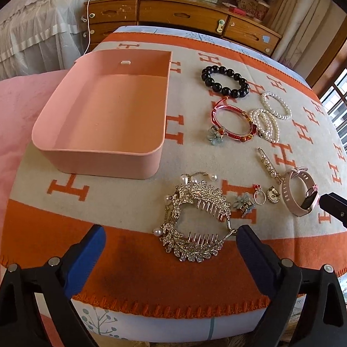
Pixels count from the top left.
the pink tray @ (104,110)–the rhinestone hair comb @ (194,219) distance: 166 millimetres
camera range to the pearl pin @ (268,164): 188 millimetres
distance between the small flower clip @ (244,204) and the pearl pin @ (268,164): 71 millimetres
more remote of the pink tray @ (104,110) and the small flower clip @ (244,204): the pink tray
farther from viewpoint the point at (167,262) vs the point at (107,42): the point at (107,42)
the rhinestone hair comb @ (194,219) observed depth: 151 millimetres
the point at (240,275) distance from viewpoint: 133 millimetres
